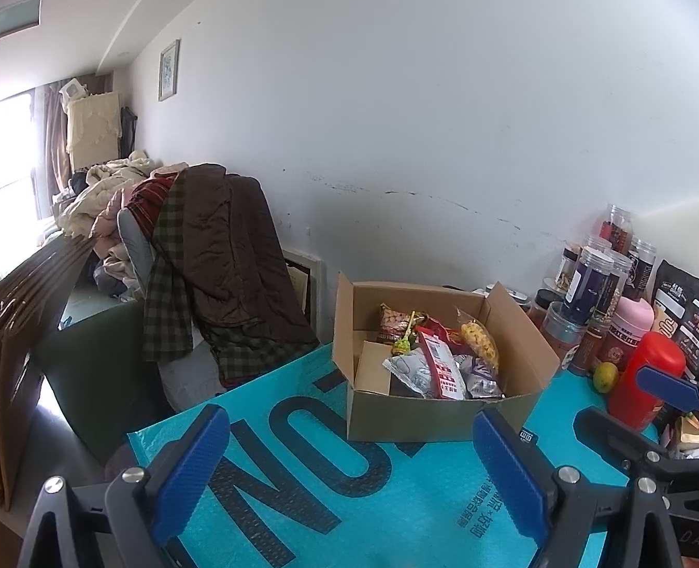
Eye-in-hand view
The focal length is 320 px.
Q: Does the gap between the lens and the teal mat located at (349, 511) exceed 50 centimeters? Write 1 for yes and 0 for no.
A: 0
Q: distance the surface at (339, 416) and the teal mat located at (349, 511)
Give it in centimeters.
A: I'd say 13.2 centimeters.
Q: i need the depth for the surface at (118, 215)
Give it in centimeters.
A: The depth is 60.9 centimeters.
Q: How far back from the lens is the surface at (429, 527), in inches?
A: It's 9.5 inches away.
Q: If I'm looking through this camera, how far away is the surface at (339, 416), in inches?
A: Depth: 14.8 inches.
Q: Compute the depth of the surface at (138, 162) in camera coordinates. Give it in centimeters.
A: About 173.3 centimeters from the camera.
